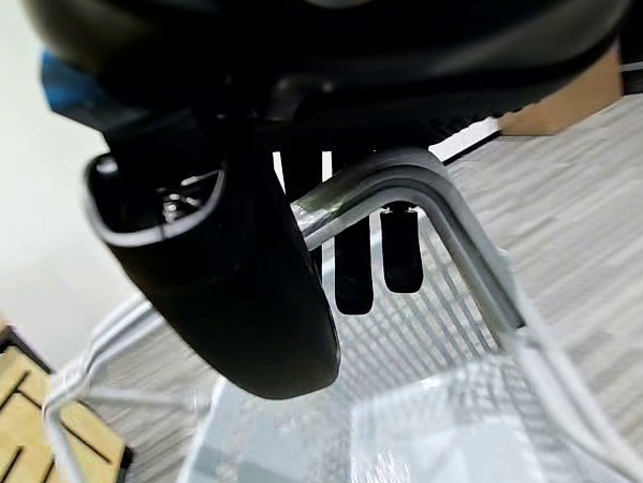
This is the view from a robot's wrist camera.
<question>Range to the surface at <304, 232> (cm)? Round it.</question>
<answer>About 10 centimetres from the camera.</answer>
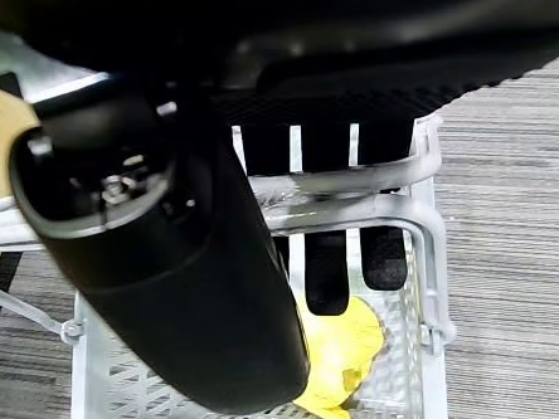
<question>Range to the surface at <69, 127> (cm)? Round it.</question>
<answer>About 6 centimetres from the camera.</answer>
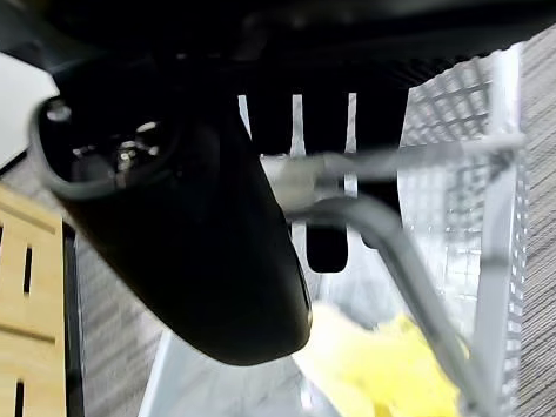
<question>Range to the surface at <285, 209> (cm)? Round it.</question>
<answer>About 10 centimetres from the camera.</answer>
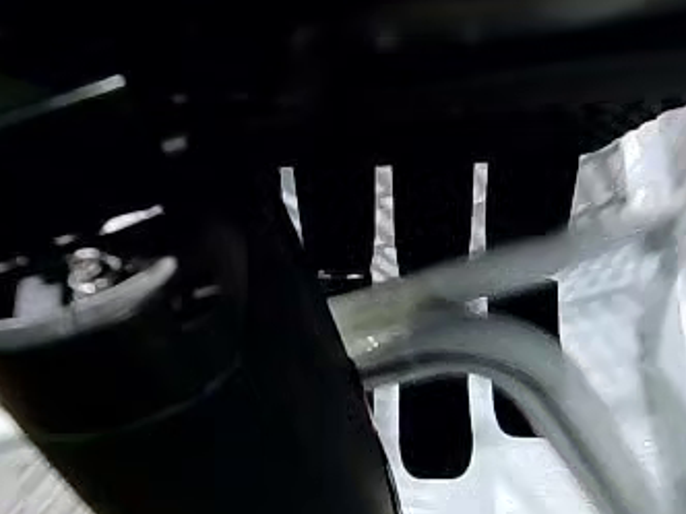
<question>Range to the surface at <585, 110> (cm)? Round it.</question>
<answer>About 7 centimetres from the camera.</answer>
